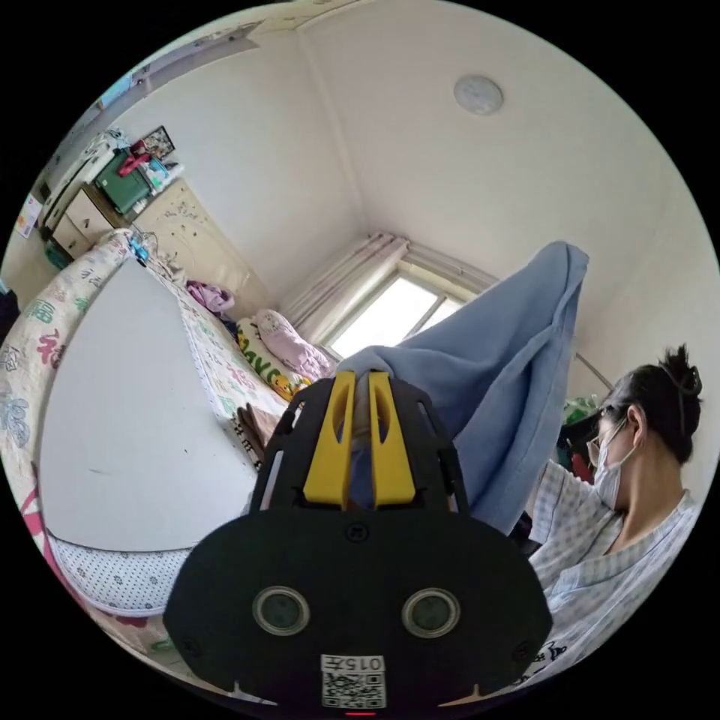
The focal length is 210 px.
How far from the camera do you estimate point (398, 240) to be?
2.731m

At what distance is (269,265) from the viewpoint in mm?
2375

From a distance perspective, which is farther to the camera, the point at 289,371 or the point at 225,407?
the point at 289,371

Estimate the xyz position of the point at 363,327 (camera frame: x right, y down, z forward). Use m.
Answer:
(-0.001, -0.502, 2.709)

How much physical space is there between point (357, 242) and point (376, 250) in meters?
0.445

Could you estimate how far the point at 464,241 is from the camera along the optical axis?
2.244 metres

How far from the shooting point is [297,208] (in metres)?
2.100

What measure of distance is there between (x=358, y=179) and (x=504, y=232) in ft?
6.845

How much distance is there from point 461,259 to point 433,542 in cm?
320.3

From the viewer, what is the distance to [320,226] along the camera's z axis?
250.8 cm

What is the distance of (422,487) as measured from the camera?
6.1 centimetres

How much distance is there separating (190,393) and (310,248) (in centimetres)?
275.0

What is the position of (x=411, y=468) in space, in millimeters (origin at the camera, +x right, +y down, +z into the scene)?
(17, 36, 68)

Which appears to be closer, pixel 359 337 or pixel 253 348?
pixel 253 348

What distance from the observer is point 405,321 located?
2.607m

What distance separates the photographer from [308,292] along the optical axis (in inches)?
104.25

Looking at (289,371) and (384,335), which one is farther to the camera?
(384,335)

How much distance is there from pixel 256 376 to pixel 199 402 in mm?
984

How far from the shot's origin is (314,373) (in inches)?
72.25

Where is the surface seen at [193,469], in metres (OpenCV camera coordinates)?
(-0.341, 0.207, 0.308)

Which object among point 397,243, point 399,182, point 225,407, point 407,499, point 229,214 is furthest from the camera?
point 397,243

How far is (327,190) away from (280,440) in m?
3.190

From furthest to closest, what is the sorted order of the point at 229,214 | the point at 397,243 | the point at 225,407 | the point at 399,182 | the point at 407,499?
the point at 397,243 > the point at 399,182 > the point at 229,214 > the point at 225,407 > the point at 407,499
